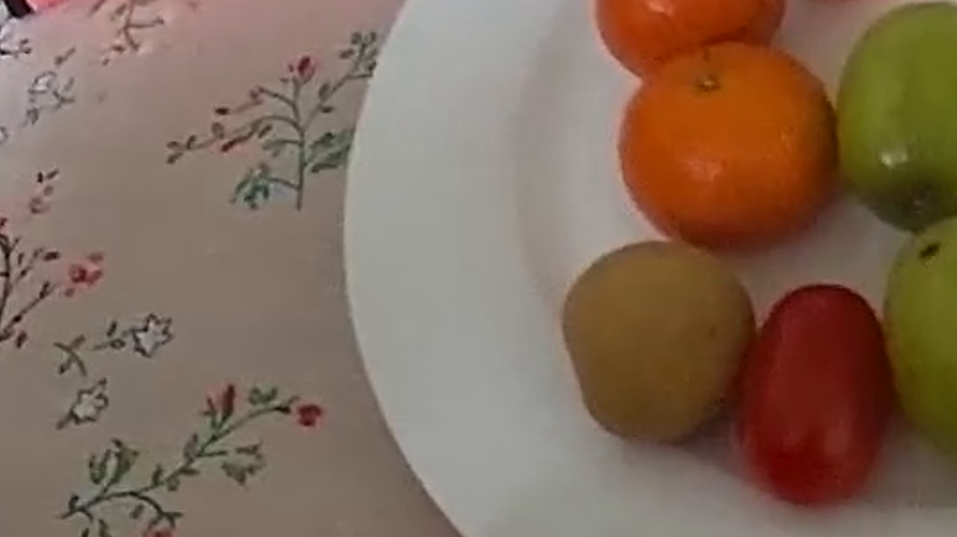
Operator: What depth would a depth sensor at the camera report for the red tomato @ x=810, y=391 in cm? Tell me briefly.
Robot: About 17.1 cm.
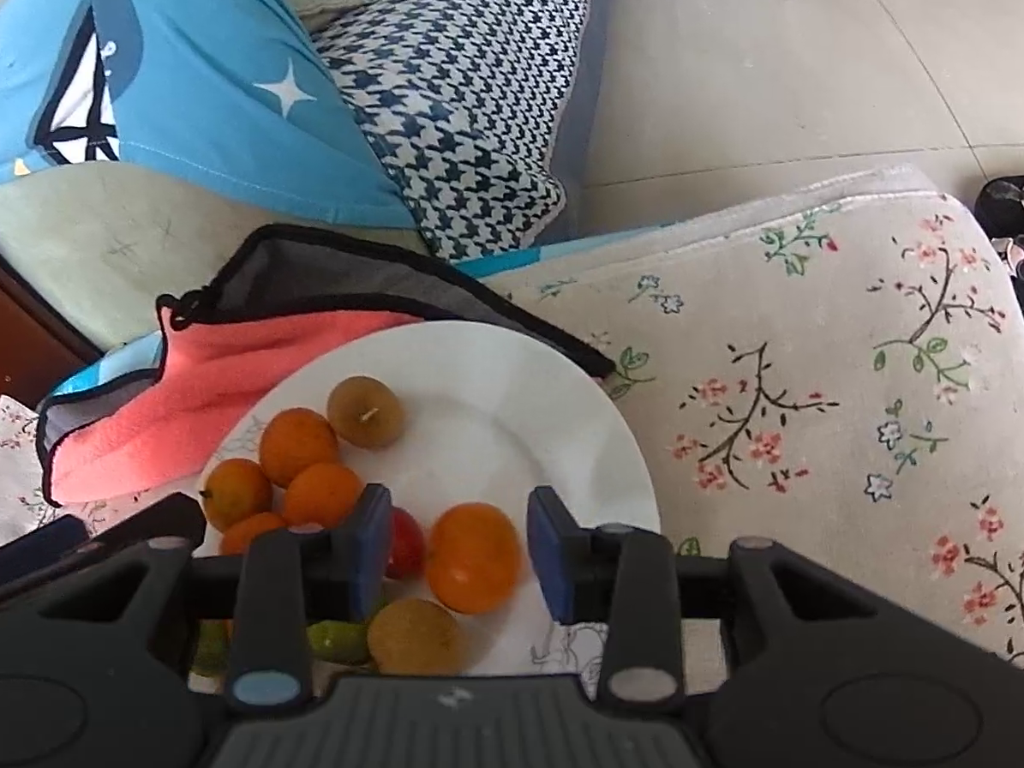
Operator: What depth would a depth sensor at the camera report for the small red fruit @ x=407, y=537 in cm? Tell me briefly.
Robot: About 20.1 cm.
